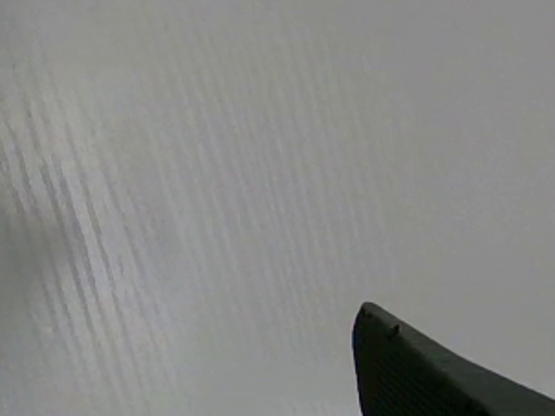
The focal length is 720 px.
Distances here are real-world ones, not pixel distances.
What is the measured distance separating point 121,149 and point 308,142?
69 millimetres

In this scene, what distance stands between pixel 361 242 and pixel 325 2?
83mm

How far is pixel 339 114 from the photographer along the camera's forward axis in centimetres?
24.7

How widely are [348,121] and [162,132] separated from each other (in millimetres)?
73

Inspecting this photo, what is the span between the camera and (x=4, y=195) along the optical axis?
176 millimetres

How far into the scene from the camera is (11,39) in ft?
0.57

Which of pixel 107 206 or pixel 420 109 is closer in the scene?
pixel 107 206

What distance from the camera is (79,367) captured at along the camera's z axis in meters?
0.19

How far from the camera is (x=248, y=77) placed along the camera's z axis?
22.2cm

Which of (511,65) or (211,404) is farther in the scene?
(511,65)

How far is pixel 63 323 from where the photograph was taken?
18.9 cm

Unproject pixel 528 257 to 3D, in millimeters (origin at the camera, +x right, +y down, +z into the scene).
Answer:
(106, 22, 325)

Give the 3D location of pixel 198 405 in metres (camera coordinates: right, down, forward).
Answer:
(-0.025, 0.062, 0.220)

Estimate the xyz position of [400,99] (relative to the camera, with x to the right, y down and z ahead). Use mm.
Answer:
(43, -38, 265)

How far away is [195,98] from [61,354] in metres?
0.08

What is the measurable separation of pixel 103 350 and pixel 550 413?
13.3 centimetres

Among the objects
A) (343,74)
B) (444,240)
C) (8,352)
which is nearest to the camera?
(8,352)

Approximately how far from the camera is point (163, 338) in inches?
8.26

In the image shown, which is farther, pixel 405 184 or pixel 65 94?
pixel 405 184

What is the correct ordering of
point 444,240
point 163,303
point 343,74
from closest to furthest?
point 163,303
point 343,74
point 444,240

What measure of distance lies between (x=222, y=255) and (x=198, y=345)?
2.9 centimetres

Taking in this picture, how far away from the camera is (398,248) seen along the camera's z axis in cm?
27.2

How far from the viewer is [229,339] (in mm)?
226
